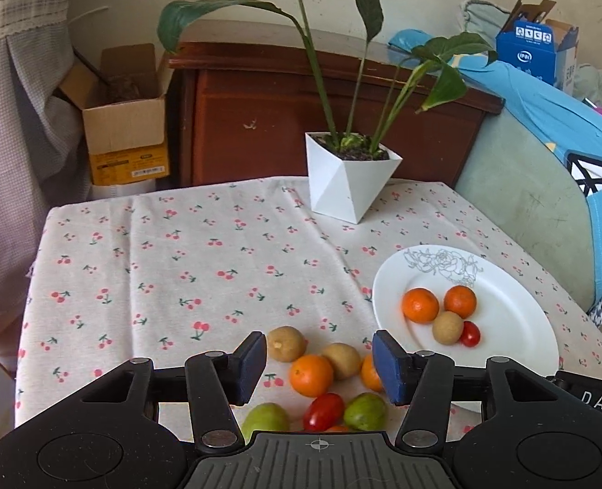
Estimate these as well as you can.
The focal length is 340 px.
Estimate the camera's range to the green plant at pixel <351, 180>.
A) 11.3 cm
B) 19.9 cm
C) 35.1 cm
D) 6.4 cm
C

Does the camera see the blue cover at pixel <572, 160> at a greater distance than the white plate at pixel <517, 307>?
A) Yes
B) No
A

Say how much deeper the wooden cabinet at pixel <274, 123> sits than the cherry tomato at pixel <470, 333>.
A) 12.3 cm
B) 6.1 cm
A

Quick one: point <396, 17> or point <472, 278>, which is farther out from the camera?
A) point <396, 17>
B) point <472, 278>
A

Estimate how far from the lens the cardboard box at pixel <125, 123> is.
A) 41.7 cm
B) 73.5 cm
A

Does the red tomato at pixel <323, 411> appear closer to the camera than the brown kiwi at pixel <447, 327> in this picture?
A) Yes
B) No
A

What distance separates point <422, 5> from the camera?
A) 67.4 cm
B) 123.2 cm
A

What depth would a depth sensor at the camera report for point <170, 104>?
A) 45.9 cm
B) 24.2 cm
A

